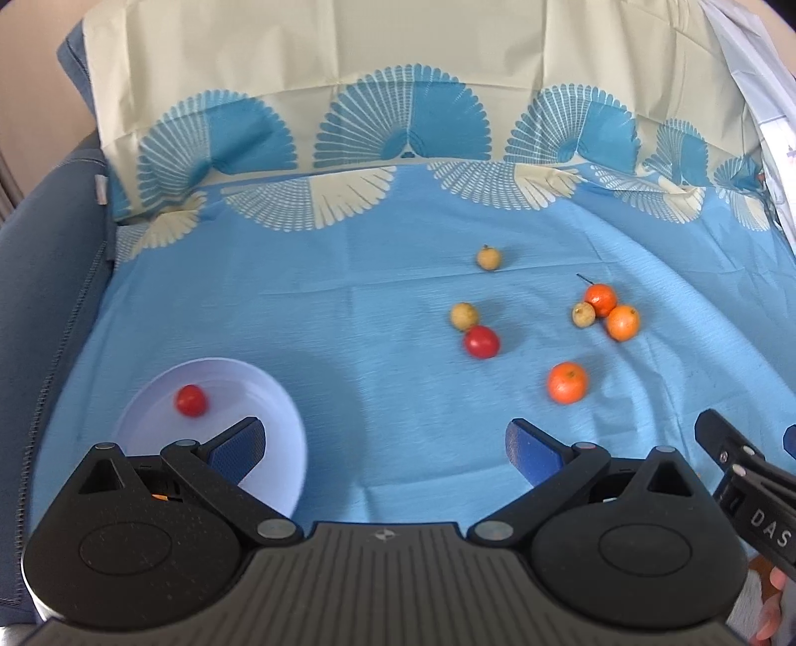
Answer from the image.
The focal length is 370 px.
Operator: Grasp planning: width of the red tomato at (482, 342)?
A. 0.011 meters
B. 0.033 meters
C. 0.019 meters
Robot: B. 0.033 meters
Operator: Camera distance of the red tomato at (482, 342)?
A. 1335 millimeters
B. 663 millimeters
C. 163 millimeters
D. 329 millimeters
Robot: D. 329 millimeters
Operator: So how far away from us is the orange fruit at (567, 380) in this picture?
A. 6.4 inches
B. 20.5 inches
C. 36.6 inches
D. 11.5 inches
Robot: D. 11.5 inches
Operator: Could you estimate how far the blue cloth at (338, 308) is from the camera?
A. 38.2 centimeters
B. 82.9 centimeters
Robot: A. 38.2 centimeters
